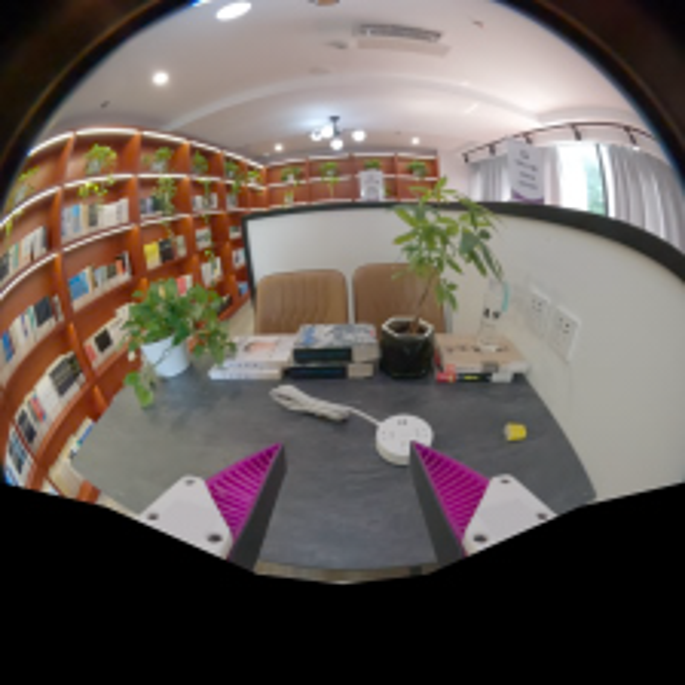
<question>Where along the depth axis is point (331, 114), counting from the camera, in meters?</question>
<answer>Looks like 2.172 meters.</answer>
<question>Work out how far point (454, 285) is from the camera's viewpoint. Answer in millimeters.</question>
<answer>Point (454, 285) sits about 522 millimeters away.</answer>
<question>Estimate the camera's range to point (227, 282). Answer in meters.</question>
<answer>Looks like 3.397 meters.</answer>
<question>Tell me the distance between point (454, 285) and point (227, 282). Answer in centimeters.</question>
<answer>Estimated: 347.5 centimeters.</answer>
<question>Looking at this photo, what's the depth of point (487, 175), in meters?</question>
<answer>Point (487, 175) sits about 2.924 meters away.</answer>
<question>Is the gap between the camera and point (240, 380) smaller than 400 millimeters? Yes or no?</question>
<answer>No.</answer>
